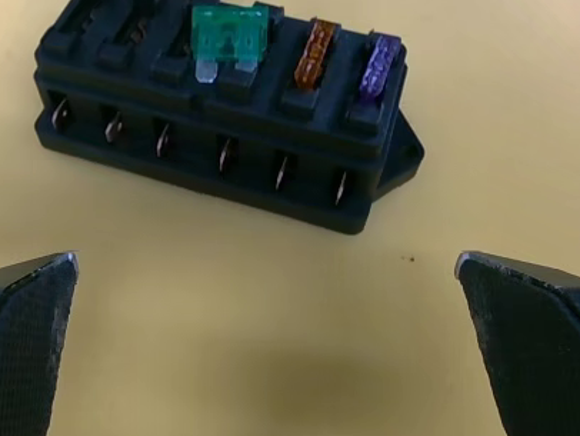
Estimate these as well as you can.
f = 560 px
how wide the small black plastic fuse box at column 225, row 129 is? (in cm)
Roughly 4.8cm

If you stretched a string from the small black plastic fuse box at column 225, row 129 straight to the purple blade fuse at column 380, row 66, how long would it be? (in cm)
Roughly 3.9cm

For this image, determine the depth of the green fuse at column 227, row 39. (in cm)
Roughly 13.2cm

Please, the length of the small black plastic fuse box at column 225, row 129? (in cm)
Roughly 10.2cm

